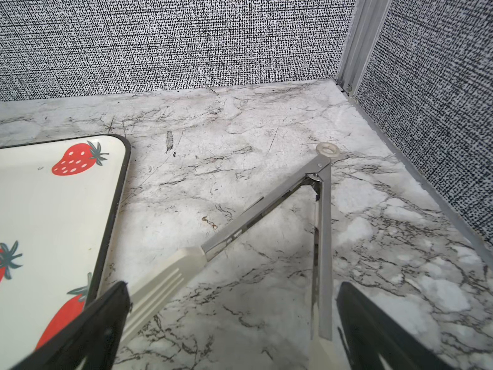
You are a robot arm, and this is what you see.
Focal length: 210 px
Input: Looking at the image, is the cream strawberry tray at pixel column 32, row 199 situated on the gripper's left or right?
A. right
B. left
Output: B. left
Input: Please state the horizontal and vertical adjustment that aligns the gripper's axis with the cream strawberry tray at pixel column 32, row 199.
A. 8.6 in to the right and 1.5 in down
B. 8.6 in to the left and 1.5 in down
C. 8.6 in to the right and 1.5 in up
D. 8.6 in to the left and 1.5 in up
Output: B. 8.6 in to the left and 1.5 in down
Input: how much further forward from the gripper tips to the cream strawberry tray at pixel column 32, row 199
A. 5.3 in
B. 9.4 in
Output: A. 5.3 in
